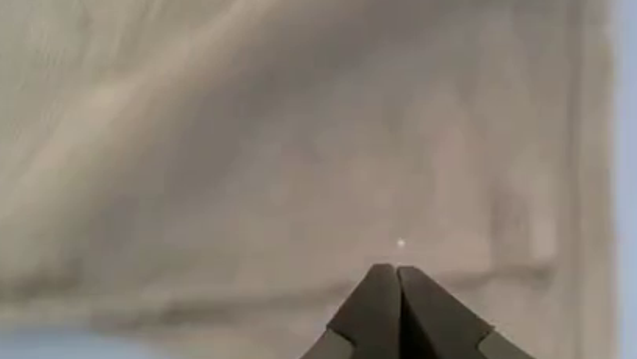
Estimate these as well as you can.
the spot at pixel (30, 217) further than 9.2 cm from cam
yes
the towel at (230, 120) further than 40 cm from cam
no
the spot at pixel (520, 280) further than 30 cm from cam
no
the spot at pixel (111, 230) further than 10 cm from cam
yes
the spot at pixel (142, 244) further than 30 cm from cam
no
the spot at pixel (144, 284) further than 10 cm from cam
yes
